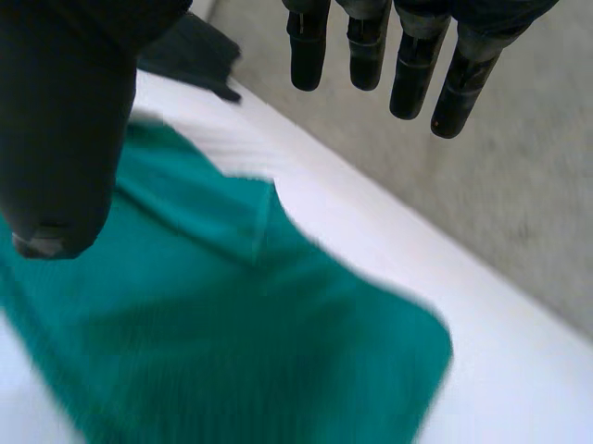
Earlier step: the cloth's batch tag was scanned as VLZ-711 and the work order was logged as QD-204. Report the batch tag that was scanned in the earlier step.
The batch tag scanned earlier was VLZ-711.
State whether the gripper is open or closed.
The gripper is open, with a wide gap between the thumb and the fingers.
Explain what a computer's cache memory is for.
Cache memory keeps frequently used data close to the processor so it can be accessed faster.
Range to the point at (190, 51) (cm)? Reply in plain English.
Close to 59.4 cm.
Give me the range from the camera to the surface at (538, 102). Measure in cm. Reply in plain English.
It's roughly 49.9 cm from the lens.
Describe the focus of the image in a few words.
Blurry background, sharper gripper fingers.
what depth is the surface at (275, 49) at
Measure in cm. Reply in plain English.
Estimated at 74.5 cm.
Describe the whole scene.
A black robotic hand reaches in from the top and left over a teal-green cloth lying on a white surface. Beyond the edge of the white surface is a grey-brown floor, and a dark object sits near the upper left.
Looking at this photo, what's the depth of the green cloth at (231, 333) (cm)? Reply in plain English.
Maybe 18.0 cm.
